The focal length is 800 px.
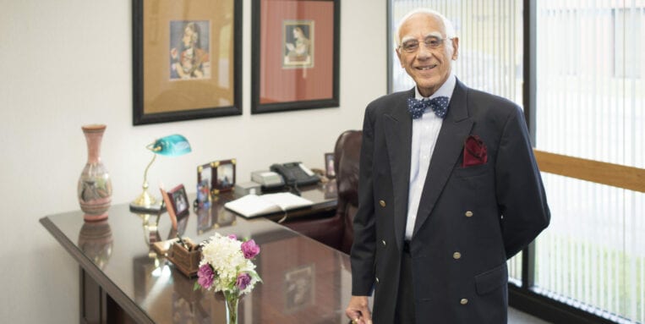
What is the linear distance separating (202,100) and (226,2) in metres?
0.56

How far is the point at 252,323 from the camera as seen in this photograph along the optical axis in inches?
100

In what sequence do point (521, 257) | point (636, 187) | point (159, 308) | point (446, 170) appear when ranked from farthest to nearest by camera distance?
point (521, 257) > point (636, 187) > point (159, 308) > point (446, 170)

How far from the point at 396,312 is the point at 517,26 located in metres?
2.58

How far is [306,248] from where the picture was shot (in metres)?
3.37

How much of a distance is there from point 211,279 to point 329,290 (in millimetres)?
638

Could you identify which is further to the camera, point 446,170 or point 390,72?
point 390,72

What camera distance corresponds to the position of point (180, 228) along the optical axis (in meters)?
3.72

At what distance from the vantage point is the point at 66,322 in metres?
4.28

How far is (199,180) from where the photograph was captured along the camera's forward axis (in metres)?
4.21

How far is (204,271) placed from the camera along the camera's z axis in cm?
230

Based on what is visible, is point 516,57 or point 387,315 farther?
point 516,57

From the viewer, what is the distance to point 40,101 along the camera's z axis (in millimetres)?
3990

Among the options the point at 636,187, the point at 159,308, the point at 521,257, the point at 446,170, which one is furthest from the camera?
the point at 521,257

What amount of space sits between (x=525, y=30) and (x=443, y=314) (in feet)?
8.35

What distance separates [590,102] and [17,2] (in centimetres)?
290

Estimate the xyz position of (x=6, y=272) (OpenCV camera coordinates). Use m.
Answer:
(-1.60, 0.56, 4.04)

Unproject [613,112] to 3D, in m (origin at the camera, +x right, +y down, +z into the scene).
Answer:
(1.45, -0.24, 3.99)

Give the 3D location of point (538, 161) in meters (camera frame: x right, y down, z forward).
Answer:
(1.18, 0.00, 4.35)

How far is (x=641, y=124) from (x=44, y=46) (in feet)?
9.68

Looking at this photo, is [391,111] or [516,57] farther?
[516,57]

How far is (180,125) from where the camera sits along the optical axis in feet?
14.6

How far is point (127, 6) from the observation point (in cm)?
417
